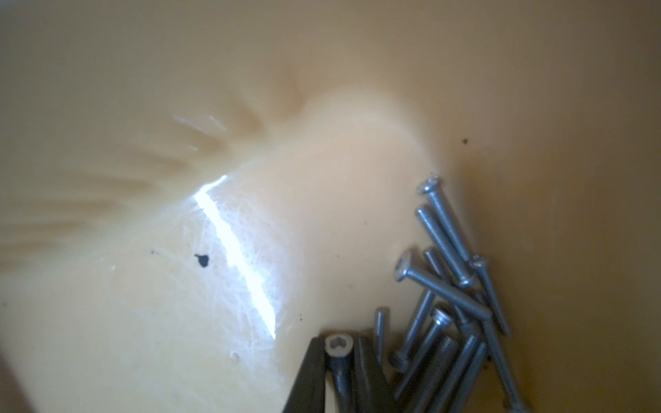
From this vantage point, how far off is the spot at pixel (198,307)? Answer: 4 inches
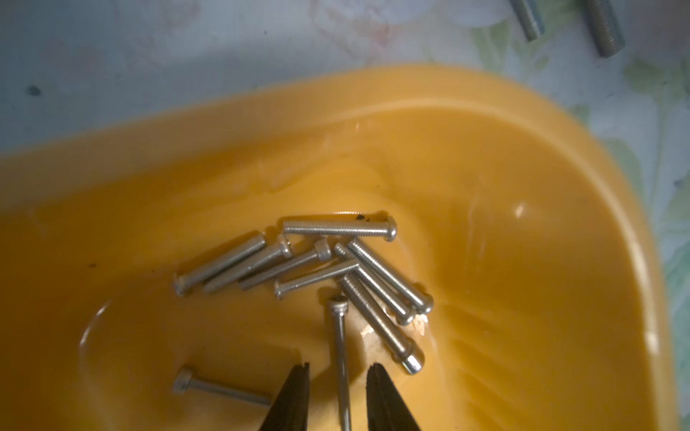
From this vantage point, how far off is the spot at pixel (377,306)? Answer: 4 inches
